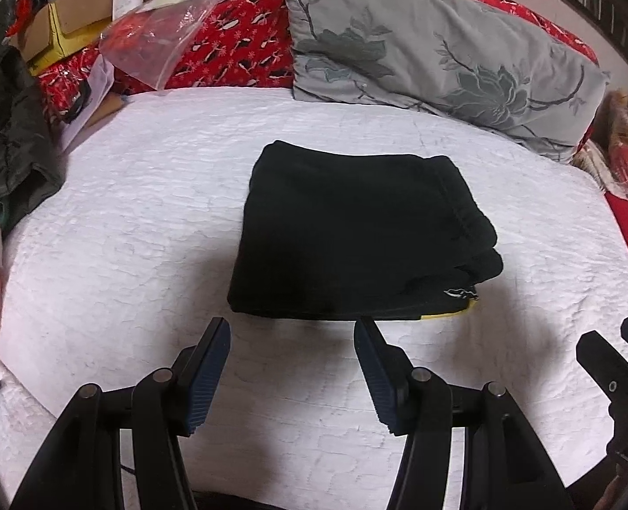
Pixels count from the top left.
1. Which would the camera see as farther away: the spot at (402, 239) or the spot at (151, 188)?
spot at (151, 188)
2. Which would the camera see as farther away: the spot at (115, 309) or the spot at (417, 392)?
spot at (115, 309)
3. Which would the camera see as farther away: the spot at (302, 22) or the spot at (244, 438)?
spot at (302, 22)
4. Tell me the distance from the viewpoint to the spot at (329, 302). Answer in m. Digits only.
0.167
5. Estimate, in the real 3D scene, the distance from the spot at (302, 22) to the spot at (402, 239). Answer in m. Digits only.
0.383
